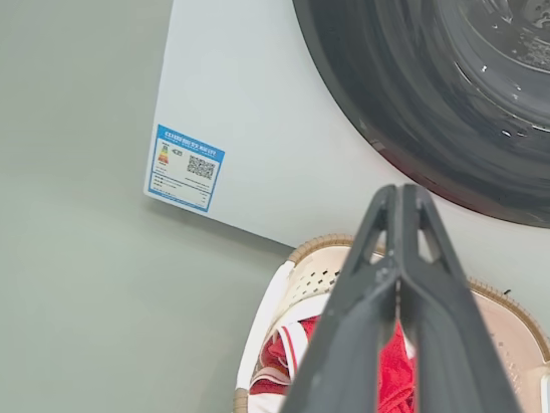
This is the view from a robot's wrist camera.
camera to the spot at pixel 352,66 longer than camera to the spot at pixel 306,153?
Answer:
No.
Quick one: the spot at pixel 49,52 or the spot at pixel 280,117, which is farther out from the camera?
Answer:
The spot at pixel 49,52.
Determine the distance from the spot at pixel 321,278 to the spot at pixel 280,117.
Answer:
170 mm.
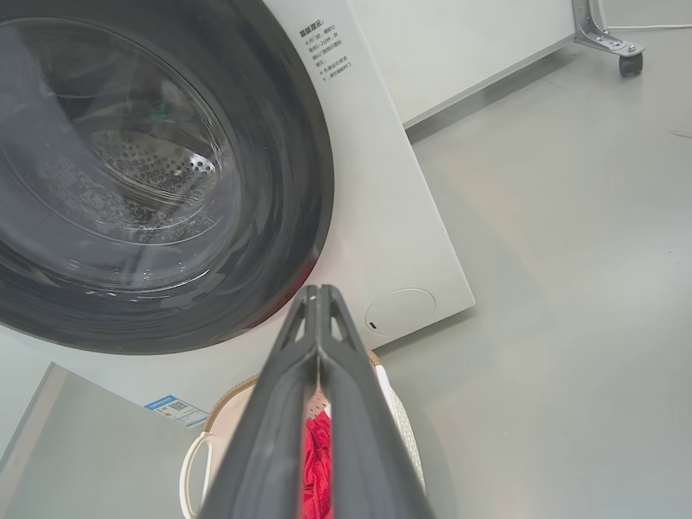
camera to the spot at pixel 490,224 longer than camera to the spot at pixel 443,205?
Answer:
No.
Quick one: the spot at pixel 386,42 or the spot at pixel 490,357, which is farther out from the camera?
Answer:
The spot at pixel 386,42.
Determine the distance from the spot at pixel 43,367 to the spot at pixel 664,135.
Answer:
1819 mm.
